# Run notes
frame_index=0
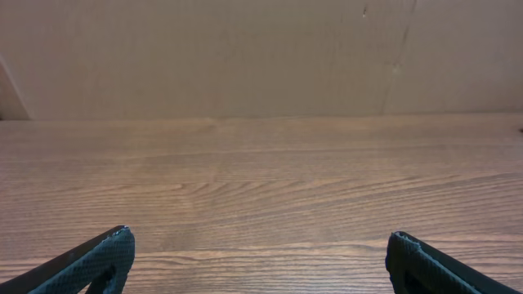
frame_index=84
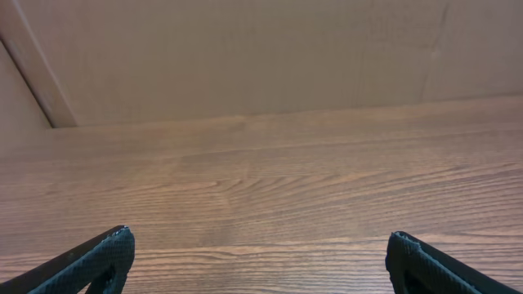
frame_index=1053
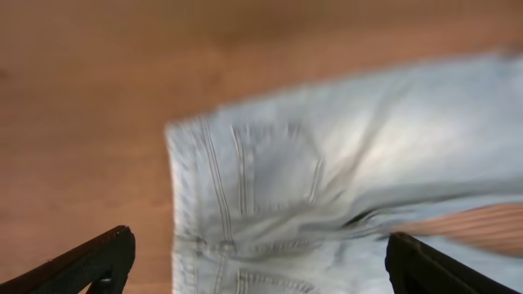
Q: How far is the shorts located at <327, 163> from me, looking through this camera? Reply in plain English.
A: I'd say 0.386m.
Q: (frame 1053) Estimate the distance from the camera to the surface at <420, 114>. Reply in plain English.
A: 0.377m or so.
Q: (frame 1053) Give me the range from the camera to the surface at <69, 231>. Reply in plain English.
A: That's 0.429m.
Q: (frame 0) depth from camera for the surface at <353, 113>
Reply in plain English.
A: 0.638m or so.
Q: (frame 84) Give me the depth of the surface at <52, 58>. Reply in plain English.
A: Depth: 0.542m.
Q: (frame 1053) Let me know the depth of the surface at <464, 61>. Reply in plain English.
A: 0.379m or so.
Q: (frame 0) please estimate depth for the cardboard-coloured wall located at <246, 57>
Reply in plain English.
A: The cardboard-coloured wall located at <246, 57> sits about 0.545m away.
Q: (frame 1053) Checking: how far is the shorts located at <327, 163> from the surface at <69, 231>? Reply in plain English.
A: Close to 0.428m.
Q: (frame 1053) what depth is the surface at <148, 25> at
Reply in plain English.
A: Around 0.467m.
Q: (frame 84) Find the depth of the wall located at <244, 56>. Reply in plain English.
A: Looks like 0.544m.
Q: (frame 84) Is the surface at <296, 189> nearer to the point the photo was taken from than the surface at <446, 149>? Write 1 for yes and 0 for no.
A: 1
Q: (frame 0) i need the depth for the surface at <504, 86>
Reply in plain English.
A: Roughly 0.635m.
